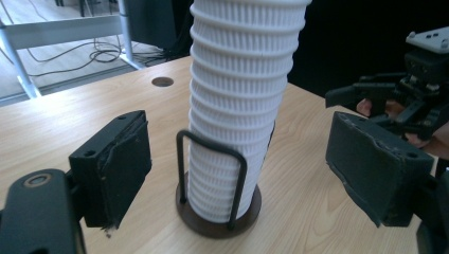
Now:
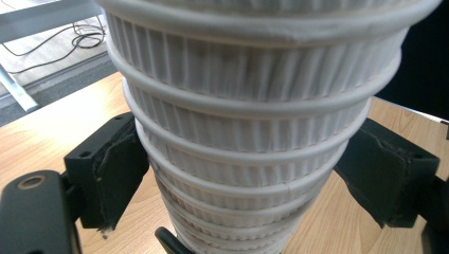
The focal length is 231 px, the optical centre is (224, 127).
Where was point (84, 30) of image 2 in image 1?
[103, 46]
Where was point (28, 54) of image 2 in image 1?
[47, 61]
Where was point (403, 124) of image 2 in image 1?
hidden
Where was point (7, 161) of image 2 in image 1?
[45, 118]
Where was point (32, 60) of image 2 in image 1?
[50, 67]
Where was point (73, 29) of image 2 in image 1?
[93, 44]
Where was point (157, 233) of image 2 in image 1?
[176, 134]
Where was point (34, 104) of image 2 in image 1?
hidden
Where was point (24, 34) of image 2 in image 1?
[51, 42]
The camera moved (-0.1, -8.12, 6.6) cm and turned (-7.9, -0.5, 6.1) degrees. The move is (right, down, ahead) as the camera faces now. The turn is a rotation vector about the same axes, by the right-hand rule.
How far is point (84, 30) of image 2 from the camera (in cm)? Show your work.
Same point in image 1: (103, 46)
Lens distortion: small
Without the rotation = (103, 46) rotated by (7.9, 0.5, -6.1) degrees = (89, 23)
Shift in y = 23 - 30 = -7 px, too small to triangulate
Depth: about 202.2 cm
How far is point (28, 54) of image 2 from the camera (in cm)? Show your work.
Same point in image 1: (47, 61)
Lens distortion: small
Without the rotation = (47, 61) rotated by (7.9, 0.5, -6.1) degrees = (34, 46)
Shift in y = 46 - 54 = -8 px, too small to triangulate
Depth: about 173.5 cm
